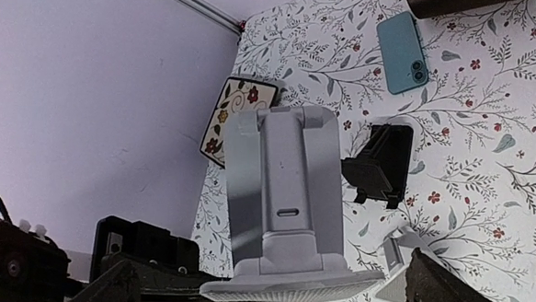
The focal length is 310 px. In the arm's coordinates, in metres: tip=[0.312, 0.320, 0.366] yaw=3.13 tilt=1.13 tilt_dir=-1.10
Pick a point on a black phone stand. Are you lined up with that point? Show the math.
Black phone stand: at (376, 171)
Where the gripper would land if lowered straight down: (290, 278)
Error right in the image ≈ -0.081 m (as if seen from straight overhead; perspective puts the point's pixel right of the landing spot)
Error up in the image ≈ 0.114 m
Image right, in the arm's axes = (cos(yaw), sin(yaw)) = (cos(3.13), sin(3.13)) = (-1.000, 0.012)
Image up, in the arm's axes = (-sin(yaw), cos(yaw)) = (-0.012, -1.000)
Move = error right · image right + error up · image up = -0.081 · (-1.000, 0.012) + 0.114 · (-0.012, -1.000) = (0.080, -0.115) m
New position = tip + move = (0.312, 0.320) + (0.080, -0.115) = (0.392, 0.205) m
Length of the move = √(0.080² + (-0.115)²) = 0.140 m
Lined up (within 0.02 m)? 0.140 ≥ 0.02, so no
